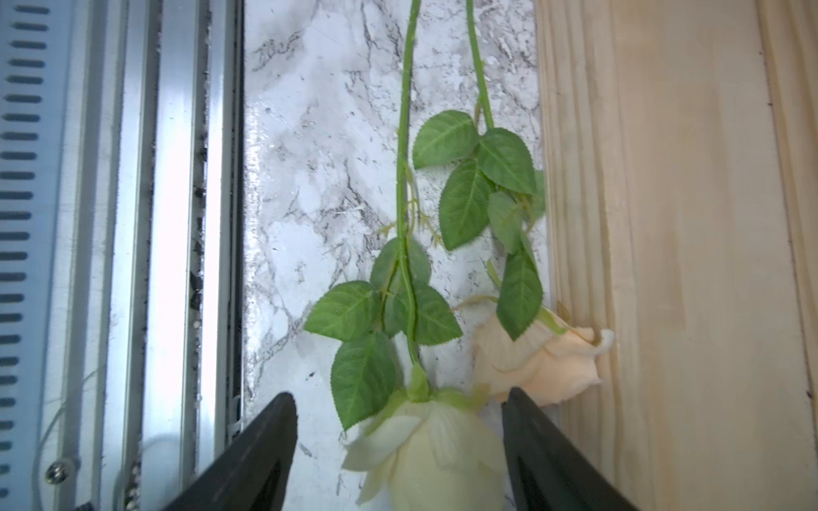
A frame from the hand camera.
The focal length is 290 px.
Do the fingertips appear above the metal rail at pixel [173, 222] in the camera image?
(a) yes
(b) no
(b) no
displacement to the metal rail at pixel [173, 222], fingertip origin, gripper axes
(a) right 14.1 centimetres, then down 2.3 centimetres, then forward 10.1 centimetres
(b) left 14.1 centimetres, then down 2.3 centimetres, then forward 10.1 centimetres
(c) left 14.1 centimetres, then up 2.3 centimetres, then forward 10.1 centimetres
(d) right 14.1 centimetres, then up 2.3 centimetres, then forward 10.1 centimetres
(c) left 14.1 centimetres, then up 2.3 centimetres, then forward 10.1 centimetres
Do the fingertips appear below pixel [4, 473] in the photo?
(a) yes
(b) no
(b) no
